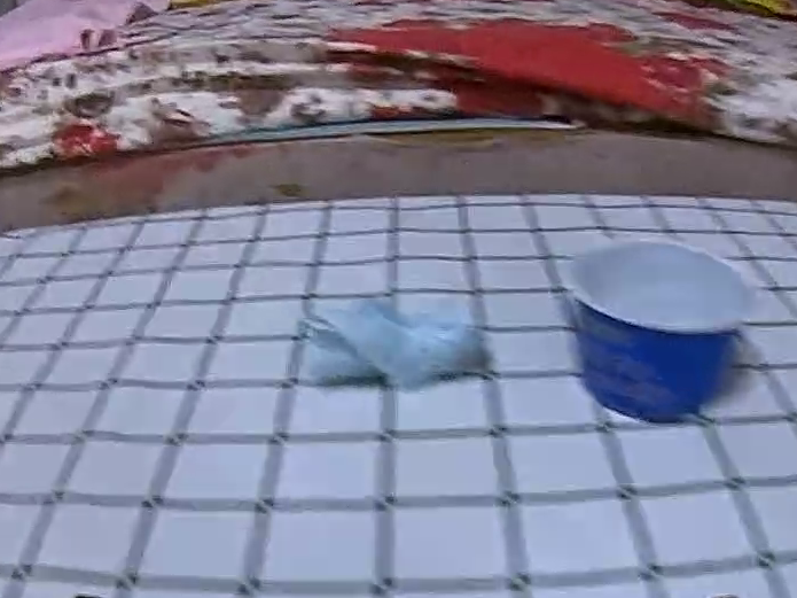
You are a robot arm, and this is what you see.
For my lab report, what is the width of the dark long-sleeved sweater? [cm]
Not in this picture.
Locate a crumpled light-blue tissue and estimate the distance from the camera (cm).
<391, 339>, 30.1 centimeters
